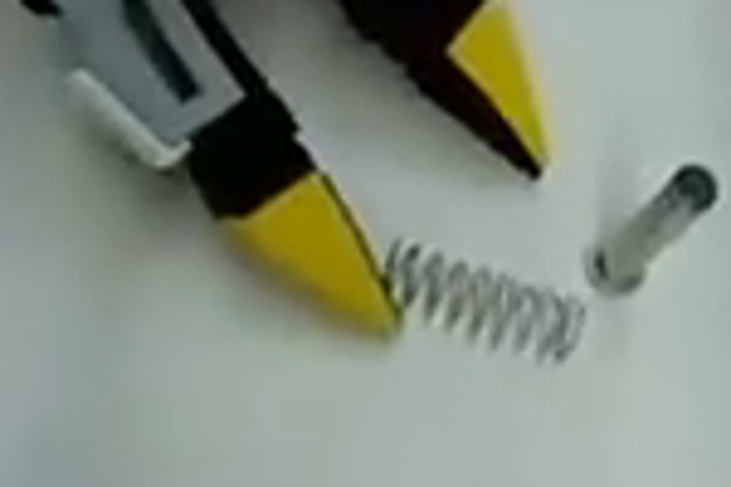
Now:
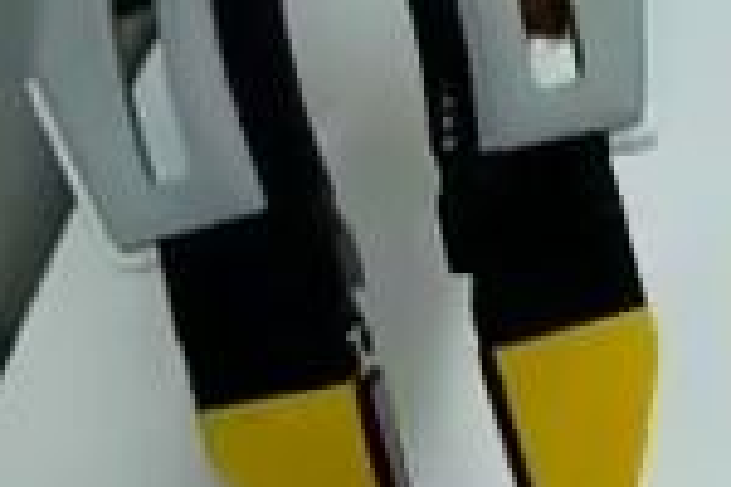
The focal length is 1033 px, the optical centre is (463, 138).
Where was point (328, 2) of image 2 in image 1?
out of view
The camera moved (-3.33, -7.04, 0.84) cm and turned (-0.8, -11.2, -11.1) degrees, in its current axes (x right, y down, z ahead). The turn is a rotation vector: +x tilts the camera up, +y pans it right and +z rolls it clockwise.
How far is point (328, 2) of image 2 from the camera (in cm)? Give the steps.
In image 1: out of view, so can't triangulate
Depth ≈ 30.5 cm
